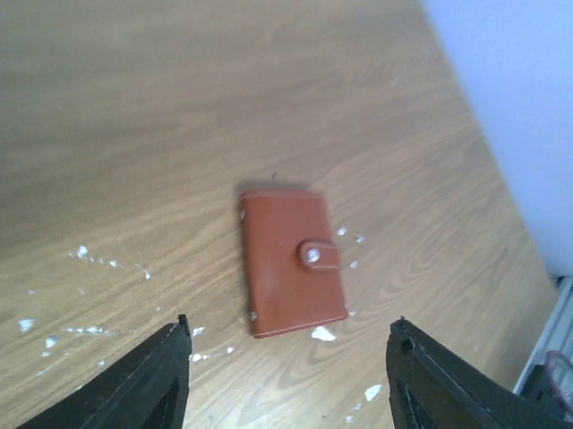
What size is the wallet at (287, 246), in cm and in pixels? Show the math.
Real size ≈ 10.4 cm
Opposite edges: (279, 190), (300, 328)
Size in pixels = √((300 − 279)² + (328 − 190)²) = 140 px
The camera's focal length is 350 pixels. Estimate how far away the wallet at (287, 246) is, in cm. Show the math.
Depth = focal length × real size ÷ size in pixels = 350 × 10.4 ÷ 140 = 26.0 cm
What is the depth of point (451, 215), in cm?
42.5
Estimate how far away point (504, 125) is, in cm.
53.2
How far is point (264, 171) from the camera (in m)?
0.290
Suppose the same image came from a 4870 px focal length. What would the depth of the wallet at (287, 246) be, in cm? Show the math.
Depth = focal length × real size ÷ size in pixels = 4870 × 10.4 ÷ 140 = 361.8 cm
